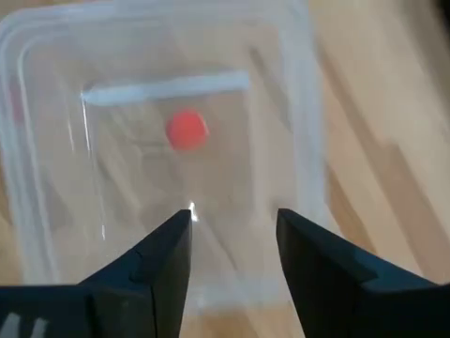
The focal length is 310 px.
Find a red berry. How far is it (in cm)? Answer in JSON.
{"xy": [186, 127], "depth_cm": 22.4}
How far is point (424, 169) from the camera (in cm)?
23.8
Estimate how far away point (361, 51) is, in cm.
22.5
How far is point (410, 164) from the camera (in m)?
0.237
